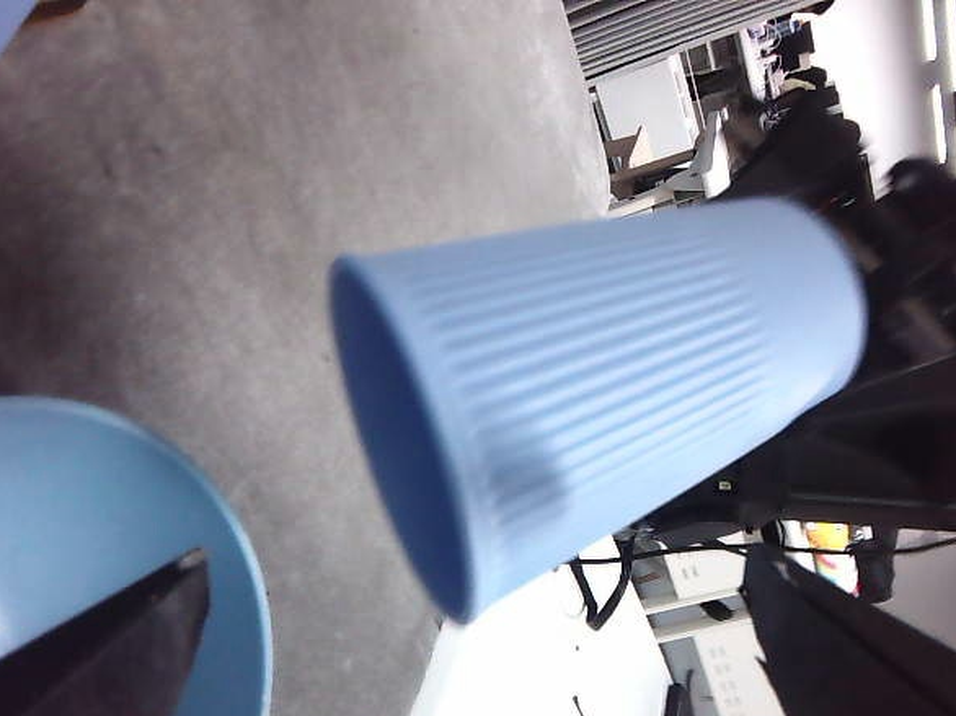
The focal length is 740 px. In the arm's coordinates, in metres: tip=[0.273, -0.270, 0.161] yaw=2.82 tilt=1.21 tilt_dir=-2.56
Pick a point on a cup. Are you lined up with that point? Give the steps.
Cup: at (596, 392)
Spot straight below the gripper: (483, 570)
Offset right in the picture ~ -0.002 m
Offset up in the picture ~ 0.027 m
Picture right, in the arm's axes = (cos(yaw), sin(yaw)) = (cos(2.82), sin(2.82)) = (-0.949, 0.316)
Picture up, in the arm's axes = (-sin(yaw), cos(yaw)) = (-0.316, -0.949)
Move = offset right * picture right + offset up * picture up = -0.002 * (-0.949, 0.316) + 0.027 * (-0.316, -0.949) = (-0.007, -0.026) m
Target = tip + move = (0.273, -0.270) + (-0.007, -0.026) = (0.266, -0.296) m
Length of the move = sqrt((-0.007)**2 + (-0.026)**2) = 0.027 m
Lined up (within 0.02 m)? 0.027 >= 0.02, so no
